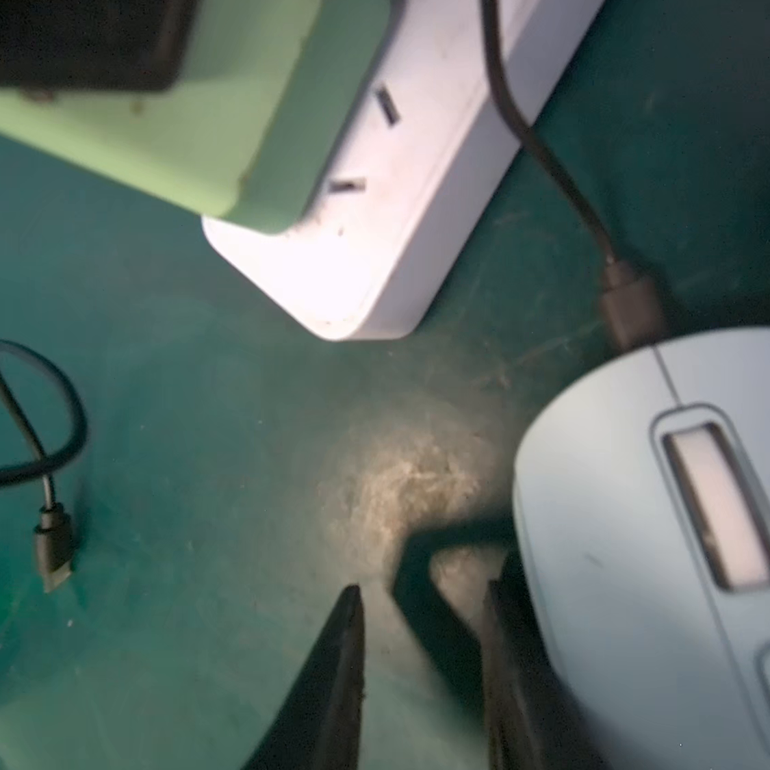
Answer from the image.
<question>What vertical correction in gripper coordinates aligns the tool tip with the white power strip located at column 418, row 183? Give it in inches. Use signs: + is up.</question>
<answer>3.1</answer>
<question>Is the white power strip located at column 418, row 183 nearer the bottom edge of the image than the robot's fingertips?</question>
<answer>no</answer>
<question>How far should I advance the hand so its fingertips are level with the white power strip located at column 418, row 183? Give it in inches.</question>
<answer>0.7</answer>
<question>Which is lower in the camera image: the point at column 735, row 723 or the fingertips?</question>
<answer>the point at column 735, row 723</answer>
